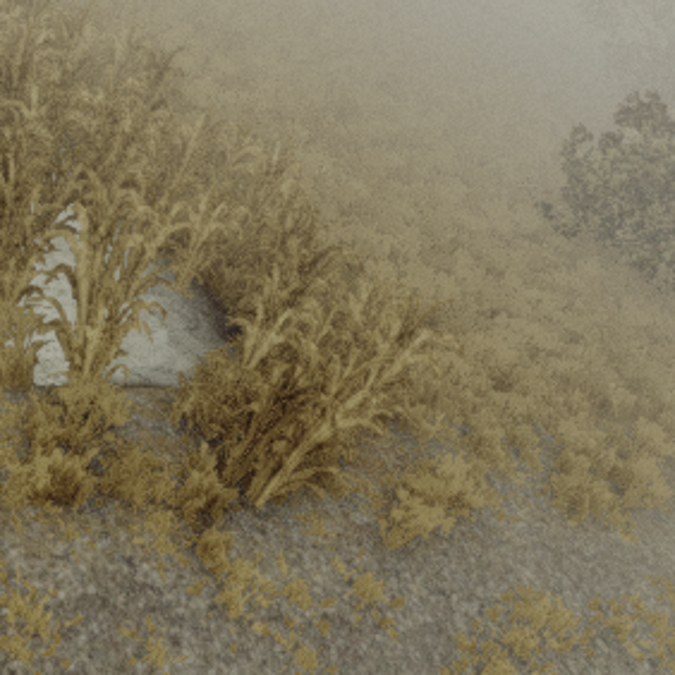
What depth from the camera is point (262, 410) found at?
622 centimetres

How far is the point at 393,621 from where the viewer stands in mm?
6558

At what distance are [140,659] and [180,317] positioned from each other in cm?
437

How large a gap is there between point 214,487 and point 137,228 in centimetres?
307

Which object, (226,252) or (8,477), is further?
(226,252)

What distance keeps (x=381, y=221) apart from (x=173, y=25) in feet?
22.5

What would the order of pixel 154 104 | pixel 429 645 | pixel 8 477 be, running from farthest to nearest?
pixel 154 104 → pixel 429 645 → pixel 8 477

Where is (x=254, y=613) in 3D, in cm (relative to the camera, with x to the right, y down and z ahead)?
(-68, 204, 598)

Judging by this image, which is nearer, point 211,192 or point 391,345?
point 391,345

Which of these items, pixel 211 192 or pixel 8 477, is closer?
pixel 8 477

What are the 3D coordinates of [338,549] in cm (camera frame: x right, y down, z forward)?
(-7, 180, 702)

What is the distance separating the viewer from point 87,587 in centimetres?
529

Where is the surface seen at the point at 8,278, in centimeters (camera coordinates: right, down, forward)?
(-308, -54, 668)

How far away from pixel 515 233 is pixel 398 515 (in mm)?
11171

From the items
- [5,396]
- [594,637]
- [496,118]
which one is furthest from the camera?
[496,118]

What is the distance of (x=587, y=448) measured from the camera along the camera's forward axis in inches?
420

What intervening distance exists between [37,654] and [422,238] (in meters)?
10.2

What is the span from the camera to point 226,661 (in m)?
5.53

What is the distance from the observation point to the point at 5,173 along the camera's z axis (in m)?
6.93

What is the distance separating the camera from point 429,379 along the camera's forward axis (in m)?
9.55

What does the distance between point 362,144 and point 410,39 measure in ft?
51.5

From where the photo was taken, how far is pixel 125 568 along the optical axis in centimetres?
558
